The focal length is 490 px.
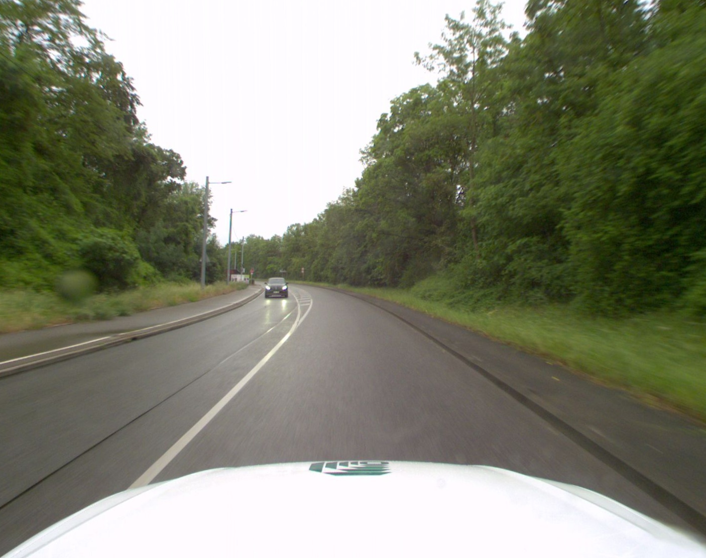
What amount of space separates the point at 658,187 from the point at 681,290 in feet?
8.30

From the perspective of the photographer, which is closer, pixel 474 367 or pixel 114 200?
pixel 474 367

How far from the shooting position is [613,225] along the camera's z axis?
12291 millimetres

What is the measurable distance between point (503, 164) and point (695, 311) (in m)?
11.0

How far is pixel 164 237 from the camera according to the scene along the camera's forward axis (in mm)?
47864

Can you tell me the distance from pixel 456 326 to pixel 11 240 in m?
17.1

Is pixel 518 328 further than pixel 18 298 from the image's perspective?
No

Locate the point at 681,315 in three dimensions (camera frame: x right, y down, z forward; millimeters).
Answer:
(6768, 735, 10215)

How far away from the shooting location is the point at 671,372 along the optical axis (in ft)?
17.8

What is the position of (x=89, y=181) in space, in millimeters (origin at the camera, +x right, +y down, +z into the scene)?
(-16453, -6029, 29953)

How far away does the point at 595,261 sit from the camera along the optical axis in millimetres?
13369

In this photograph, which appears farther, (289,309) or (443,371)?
(289,309)

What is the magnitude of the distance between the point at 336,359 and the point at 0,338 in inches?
308

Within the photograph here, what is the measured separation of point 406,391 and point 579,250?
1031 cm

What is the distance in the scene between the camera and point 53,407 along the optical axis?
5779 mm

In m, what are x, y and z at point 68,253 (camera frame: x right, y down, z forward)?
(-11.88, -1.05, 20.03)

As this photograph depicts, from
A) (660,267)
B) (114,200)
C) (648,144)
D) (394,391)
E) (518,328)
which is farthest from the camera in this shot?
(114,200)

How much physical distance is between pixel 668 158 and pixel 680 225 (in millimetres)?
1623

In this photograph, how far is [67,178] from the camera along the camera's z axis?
2694 cm

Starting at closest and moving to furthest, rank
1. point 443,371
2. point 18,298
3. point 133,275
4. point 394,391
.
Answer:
point 394,391 → point 443,371 → point 18,298 → point 133,275

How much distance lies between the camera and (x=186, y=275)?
153ft

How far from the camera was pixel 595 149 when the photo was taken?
40.4 ft

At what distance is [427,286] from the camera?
1086 inches
